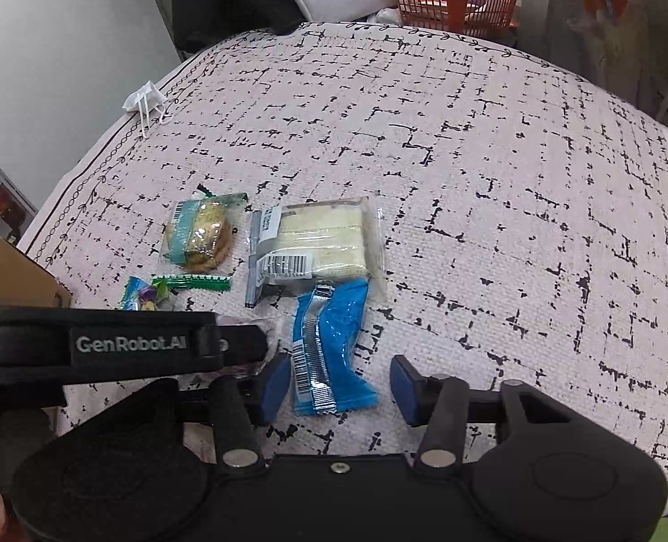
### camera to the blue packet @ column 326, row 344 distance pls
Approx. 155 mm

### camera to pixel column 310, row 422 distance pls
Approx. 156 mm

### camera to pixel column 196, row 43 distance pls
Approx. 439 mm

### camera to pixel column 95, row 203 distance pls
Approx. 306 mm

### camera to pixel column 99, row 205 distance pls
Approx. 300 mm

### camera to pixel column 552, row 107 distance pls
Approx. 244 mm

